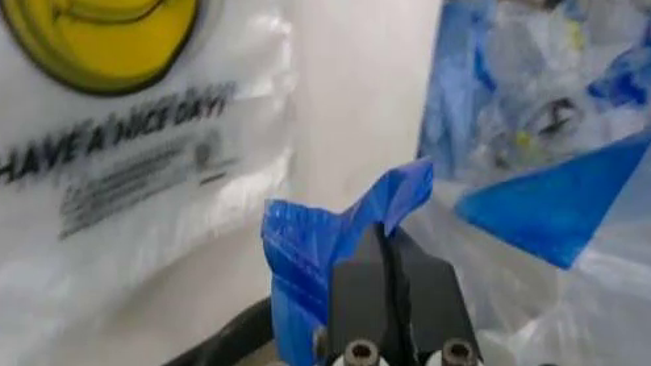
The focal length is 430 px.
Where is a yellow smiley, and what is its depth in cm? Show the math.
Position in the image: (99, 1)
Edges: (3, 11), (196, 11)
Size in pixels = 196 − 3 = 193 px
True size ≈ 14.7 cm
Depth = focal length × true size ÷ size in pixels = 430 × 14.7 ÷ 193 = 32.8 cm
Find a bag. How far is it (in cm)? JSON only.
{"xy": [109, 83], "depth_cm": 32.2}
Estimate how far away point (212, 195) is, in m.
0.431
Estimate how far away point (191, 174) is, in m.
0.410
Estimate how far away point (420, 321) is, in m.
0.095
